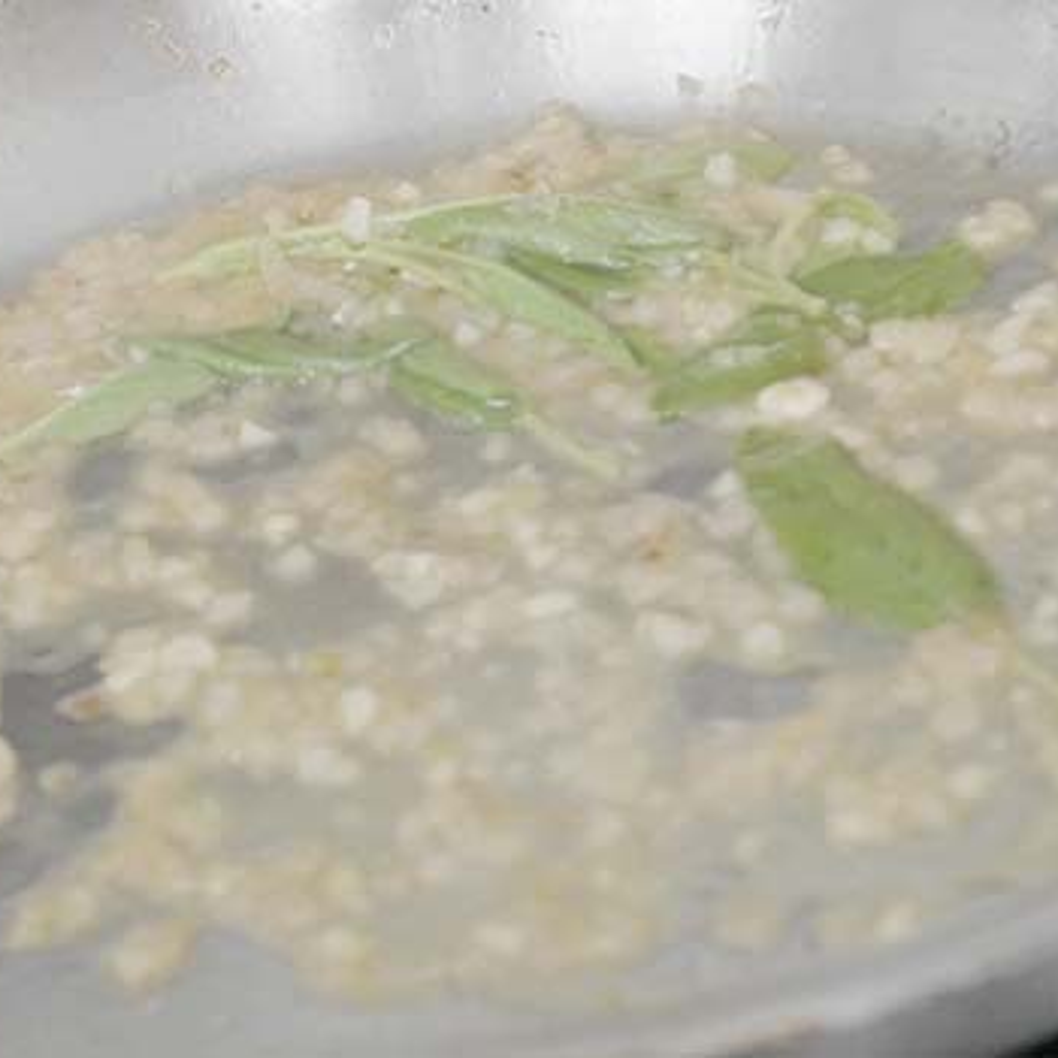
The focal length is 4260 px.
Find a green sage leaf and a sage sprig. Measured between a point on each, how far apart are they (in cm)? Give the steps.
Green sage leaf: at (566, 228), depth ≈ 68.6 cm
Sage sprig: at (494, 291), depth ≈ 67.7 cm
Offset in the image plane ≈ 1.6 cm
Depth offset = 68.6 - 67.7 = 0.9 cm
Distance = sqrt(offset in the image plane^2 + depth offset^2) = sqrt(1.6^2 + 0.9^2) = 1.8 cm
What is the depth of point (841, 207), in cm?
68.8
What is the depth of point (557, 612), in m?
0.615
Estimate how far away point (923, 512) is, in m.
0.618
